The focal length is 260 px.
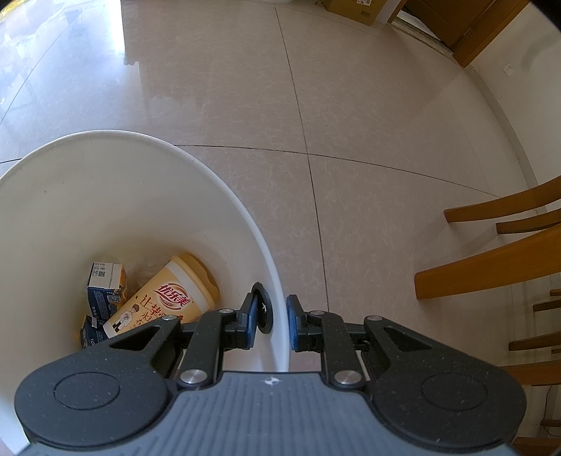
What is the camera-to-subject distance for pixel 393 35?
0.876 m

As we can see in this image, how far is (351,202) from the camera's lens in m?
0.506

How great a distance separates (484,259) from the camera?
33.6cm

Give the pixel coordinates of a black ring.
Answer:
(263,312)

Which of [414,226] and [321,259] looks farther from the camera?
[414,226]

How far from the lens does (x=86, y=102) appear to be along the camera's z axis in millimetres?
397

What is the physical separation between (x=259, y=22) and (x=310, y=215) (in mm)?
679

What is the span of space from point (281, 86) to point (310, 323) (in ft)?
1.958

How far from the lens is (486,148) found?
0.845 meters

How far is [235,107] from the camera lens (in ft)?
1.592

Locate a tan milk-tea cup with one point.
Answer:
(165, 298)

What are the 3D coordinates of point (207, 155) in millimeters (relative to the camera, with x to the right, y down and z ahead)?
(-113, -157, 437)

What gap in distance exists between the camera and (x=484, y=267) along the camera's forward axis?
0.334 meters

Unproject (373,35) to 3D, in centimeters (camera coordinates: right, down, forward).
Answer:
(44.6, -91.4, 80.2)

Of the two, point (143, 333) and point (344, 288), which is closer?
point (143, 333)

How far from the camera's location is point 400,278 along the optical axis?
1.647 feet

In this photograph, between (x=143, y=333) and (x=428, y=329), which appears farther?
(x=428, y=329)

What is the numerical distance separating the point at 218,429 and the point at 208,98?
0.563 metres

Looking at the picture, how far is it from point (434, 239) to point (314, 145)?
37.2cm
